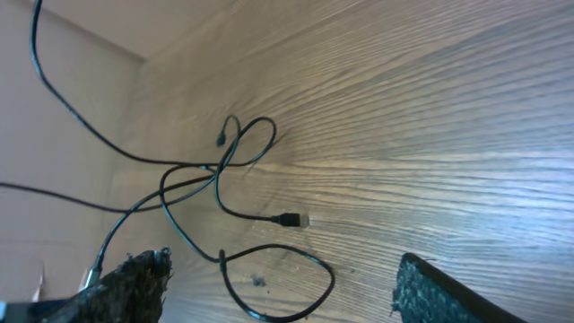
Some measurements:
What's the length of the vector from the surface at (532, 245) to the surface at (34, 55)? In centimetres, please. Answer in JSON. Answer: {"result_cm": 111.1}
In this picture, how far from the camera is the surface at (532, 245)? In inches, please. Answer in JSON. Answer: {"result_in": 8.4}
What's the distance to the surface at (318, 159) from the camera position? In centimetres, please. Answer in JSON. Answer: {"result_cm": 36.9}
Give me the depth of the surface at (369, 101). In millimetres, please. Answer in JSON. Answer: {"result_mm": 338}
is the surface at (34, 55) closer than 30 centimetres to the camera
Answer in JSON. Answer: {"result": false}
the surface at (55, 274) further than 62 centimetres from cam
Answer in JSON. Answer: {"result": true}
